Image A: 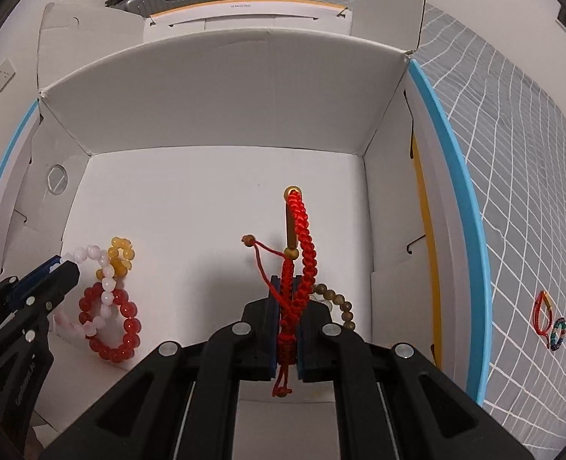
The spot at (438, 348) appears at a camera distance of 80 mm.
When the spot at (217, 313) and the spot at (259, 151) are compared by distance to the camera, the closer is the spot at (217, 313).
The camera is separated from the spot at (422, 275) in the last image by 105 mm.
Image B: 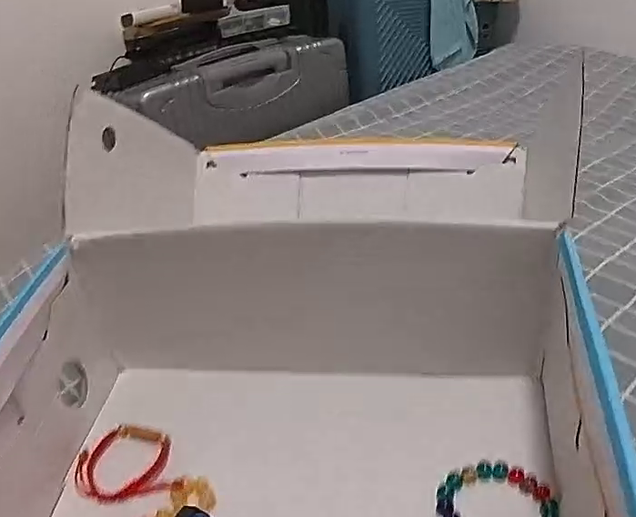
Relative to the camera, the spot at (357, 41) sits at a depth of 1074 mm.
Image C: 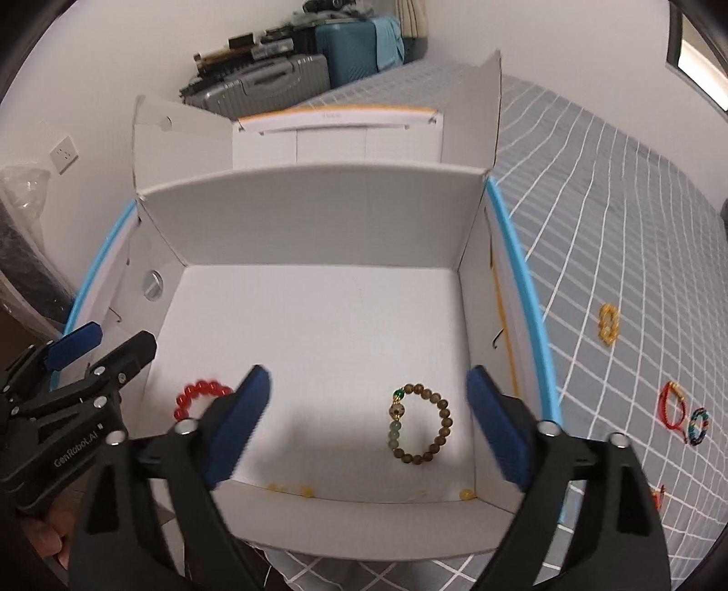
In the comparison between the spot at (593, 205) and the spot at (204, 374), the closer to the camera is the spot at (204, 374).
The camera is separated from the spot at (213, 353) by 239 mm.
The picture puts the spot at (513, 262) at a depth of 148 mm.
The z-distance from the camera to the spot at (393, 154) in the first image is 145 mm.
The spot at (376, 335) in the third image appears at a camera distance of 248 mm.
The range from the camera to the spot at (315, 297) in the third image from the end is 169 mm.
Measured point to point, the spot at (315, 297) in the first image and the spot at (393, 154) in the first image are 119 mm apart.
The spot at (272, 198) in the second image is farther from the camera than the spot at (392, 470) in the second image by 268 mm.
